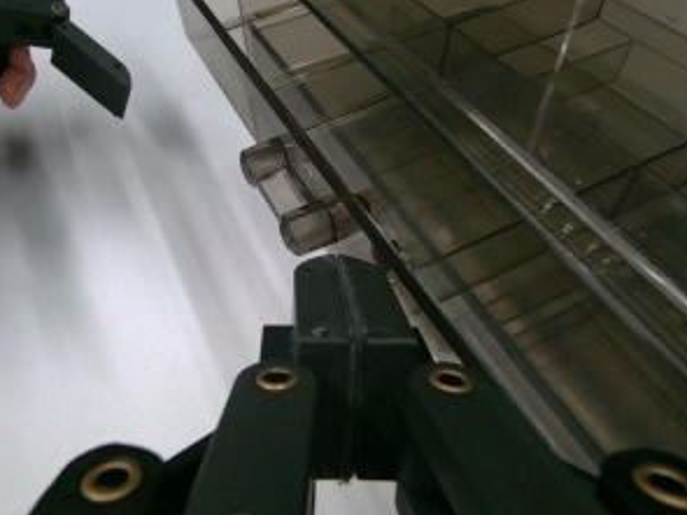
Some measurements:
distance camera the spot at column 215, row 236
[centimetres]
23

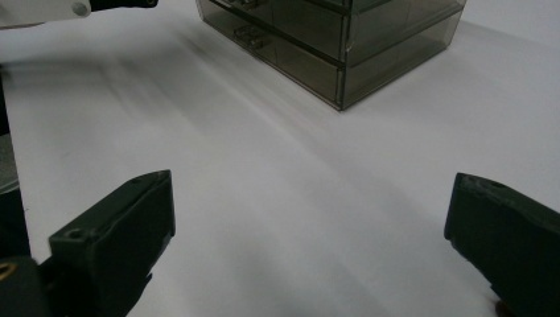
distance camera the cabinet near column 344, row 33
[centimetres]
17

